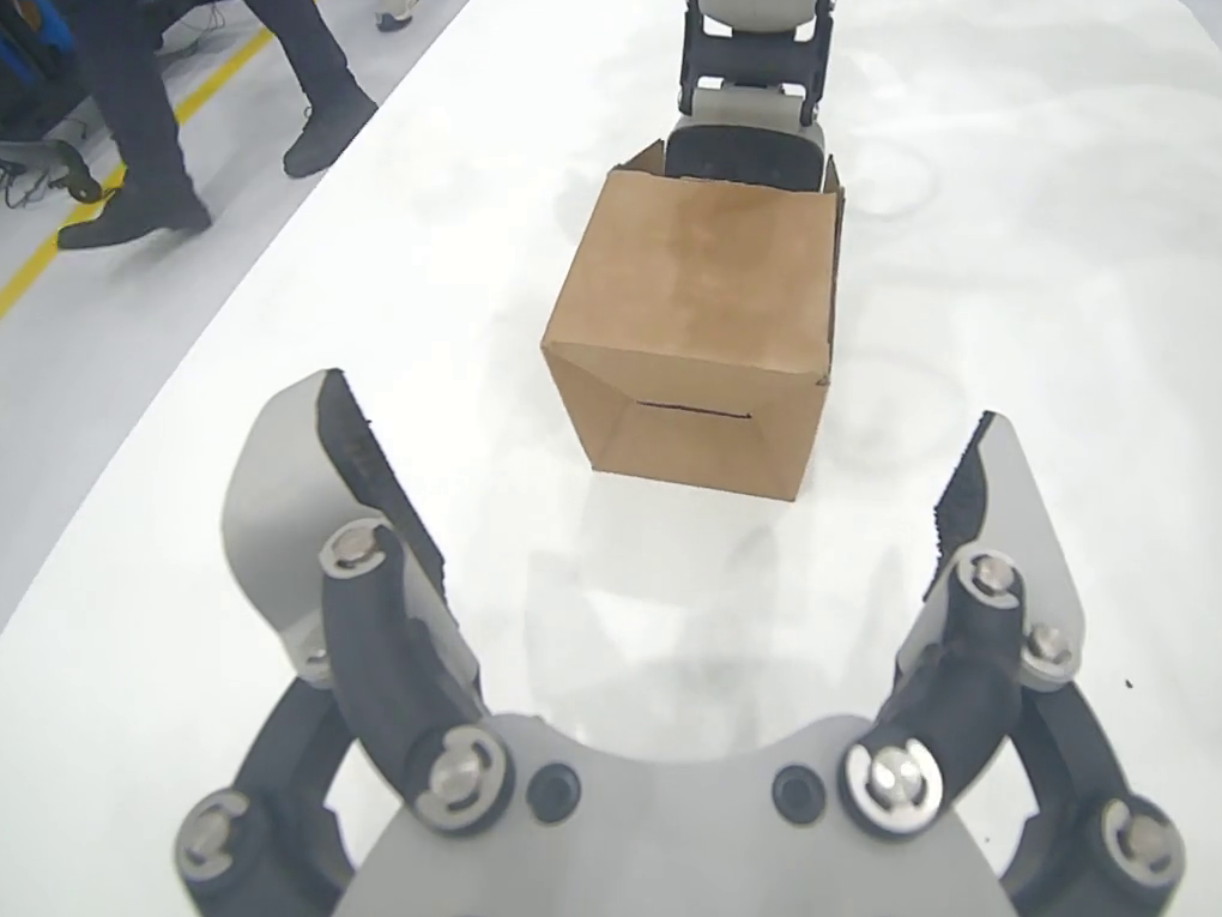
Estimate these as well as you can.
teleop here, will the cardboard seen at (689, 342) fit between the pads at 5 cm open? no
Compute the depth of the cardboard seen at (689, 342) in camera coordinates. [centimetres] 16.1 cm
